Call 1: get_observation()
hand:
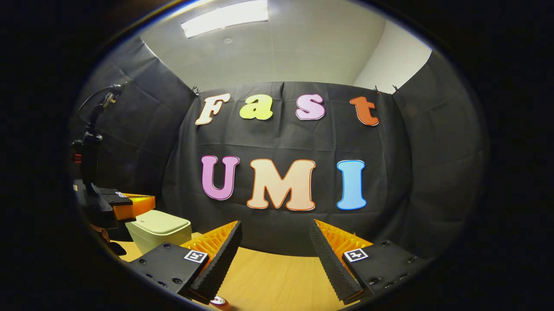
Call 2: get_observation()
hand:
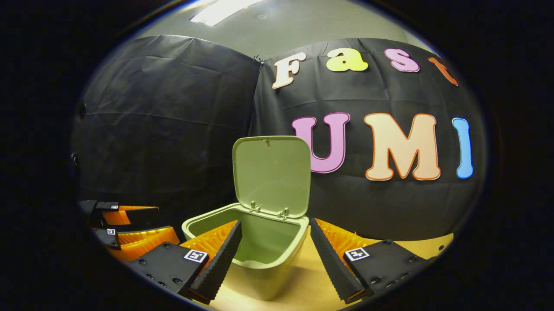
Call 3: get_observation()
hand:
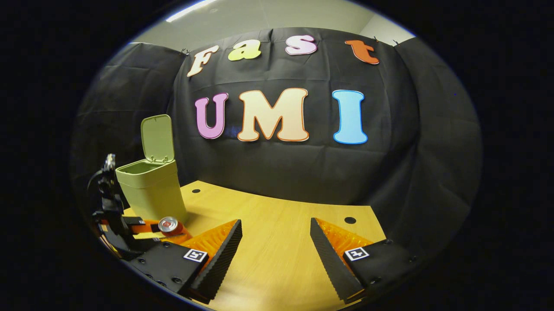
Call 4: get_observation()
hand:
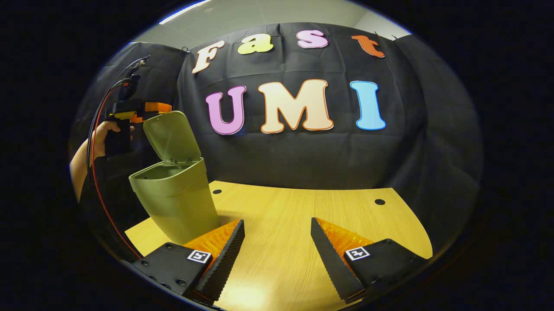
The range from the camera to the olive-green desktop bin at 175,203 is 25.2 centimetres.
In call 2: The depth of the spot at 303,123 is 70.6 centimetres.
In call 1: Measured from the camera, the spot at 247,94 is 97.8 centimetres away.
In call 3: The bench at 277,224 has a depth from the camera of 51.8 centimetres.
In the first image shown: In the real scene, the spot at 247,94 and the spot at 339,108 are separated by 71.8 centimetres, point to point.
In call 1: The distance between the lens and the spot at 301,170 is 73.8 centimetres.
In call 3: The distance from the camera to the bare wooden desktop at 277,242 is 41.2 centimetres.
